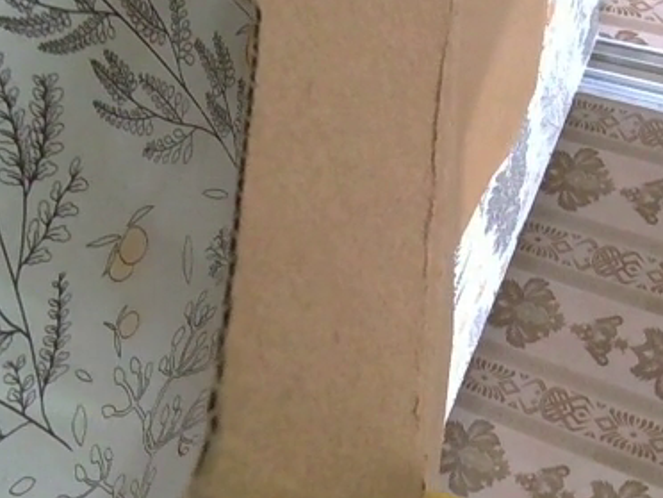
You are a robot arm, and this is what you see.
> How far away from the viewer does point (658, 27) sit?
approximately 61.2 cm
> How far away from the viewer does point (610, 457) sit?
approximately 55.4 cm
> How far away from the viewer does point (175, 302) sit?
approximately 18.4 cm
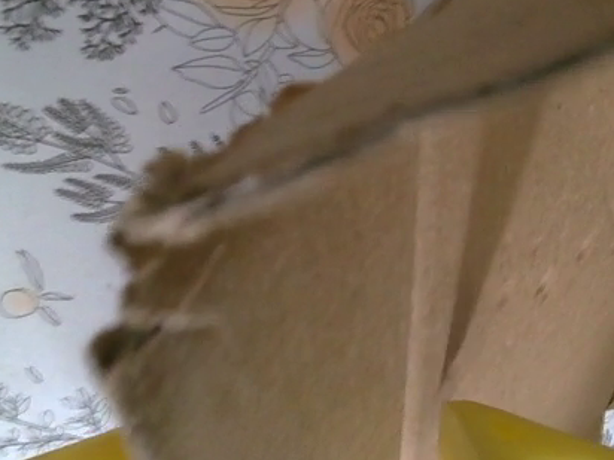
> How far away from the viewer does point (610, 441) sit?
approximately 35.4 cm
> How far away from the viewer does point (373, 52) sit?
approximately 15.4 cm
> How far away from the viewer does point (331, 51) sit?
approximately 15.5 cm
